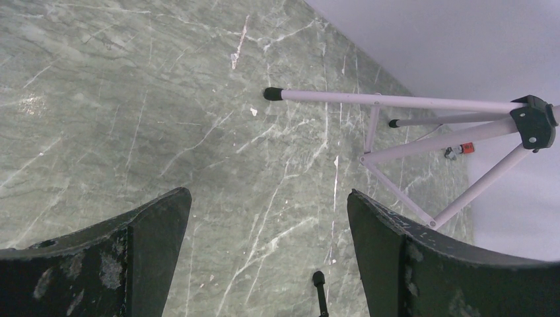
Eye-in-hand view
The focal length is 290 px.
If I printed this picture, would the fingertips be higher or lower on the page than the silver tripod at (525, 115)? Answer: lower
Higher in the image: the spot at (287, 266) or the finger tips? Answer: the finger tips
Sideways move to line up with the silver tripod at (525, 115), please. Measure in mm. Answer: right 272
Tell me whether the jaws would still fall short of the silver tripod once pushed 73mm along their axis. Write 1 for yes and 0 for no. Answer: 1
